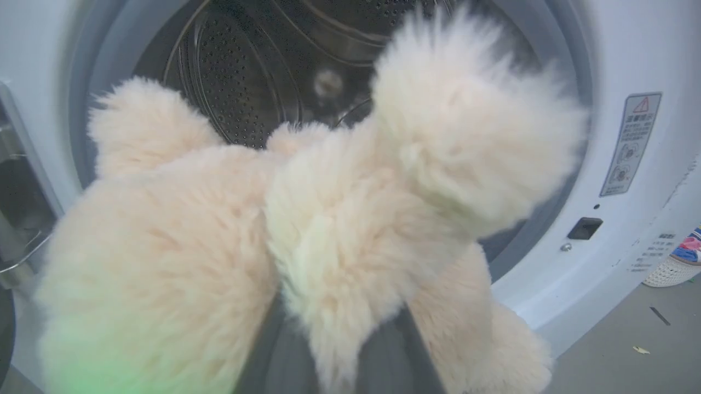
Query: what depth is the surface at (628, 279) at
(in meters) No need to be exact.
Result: 0.24 meters
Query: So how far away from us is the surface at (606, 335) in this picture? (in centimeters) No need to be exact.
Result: 69 centimeters
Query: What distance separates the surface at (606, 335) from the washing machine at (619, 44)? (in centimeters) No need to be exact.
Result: 93 centimeters
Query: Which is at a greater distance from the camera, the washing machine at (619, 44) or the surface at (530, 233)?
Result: the surface at (530, 233)
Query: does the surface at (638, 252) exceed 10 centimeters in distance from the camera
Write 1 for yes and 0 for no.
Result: 1
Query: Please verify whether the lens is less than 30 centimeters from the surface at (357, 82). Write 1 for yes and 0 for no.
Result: 0
